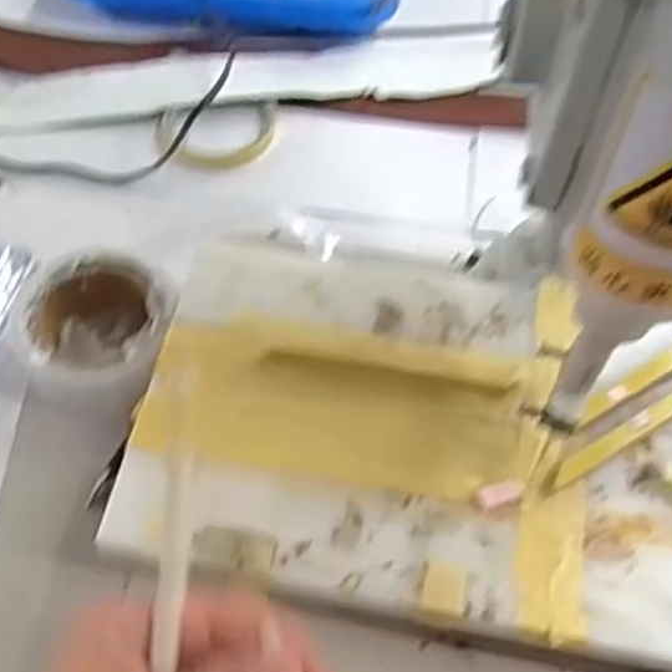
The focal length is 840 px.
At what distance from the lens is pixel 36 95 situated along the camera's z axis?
65.3 centimetres

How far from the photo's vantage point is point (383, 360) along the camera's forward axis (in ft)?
1.537

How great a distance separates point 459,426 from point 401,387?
38 millimetres

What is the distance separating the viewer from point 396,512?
42.1 centimetres

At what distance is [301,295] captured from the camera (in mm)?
495

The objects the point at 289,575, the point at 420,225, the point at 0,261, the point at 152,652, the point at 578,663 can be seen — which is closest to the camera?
the point at 152,652

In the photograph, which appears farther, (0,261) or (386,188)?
(386,188)

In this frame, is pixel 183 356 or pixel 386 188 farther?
pixel 386 188

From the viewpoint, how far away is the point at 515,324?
482 mm

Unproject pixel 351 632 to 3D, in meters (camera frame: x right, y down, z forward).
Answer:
(0.008, 0.159, 0.447)

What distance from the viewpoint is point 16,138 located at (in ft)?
2.071

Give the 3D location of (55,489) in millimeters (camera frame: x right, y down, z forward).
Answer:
(-166, 91, 482)

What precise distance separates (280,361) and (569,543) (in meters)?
0.174

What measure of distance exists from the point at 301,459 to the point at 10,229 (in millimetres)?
306

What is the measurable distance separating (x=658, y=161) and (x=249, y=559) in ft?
0.836

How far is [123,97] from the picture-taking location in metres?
0.661

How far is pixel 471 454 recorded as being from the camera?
43.5cm

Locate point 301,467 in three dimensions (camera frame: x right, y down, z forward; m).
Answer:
(-0.018, 0.068, 0.430)

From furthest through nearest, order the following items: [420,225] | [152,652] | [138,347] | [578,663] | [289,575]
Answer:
[420,225]
[138,347]
[578,663]
[289,575]
[152,652]

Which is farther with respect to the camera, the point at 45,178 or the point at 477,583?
the point at 45,178

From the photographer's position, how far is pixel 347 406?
1.477ft

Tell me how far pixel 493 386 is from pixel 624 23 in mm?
239

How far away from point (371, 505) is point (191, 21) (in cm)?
46.5
